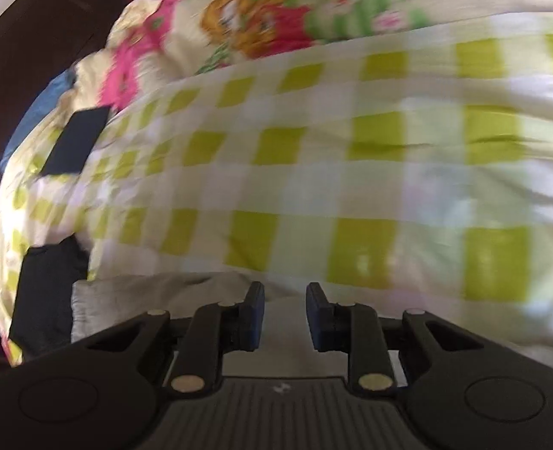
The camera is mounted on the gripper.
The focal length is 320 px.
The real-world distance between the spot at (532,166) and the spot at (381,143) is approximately 0.14 m.
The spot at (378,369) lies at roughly 0.06 m from the camera.
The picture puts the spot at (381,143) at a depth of 0.28 m.
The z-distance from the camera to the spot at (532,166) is 0.19 m.
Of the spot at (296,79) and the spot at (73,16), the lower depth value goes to the spot at (296,79).
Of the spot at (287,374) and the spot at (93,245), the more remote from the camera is the spot at (93,245).
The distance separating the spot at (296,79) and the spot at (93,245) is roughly 0.42 m.
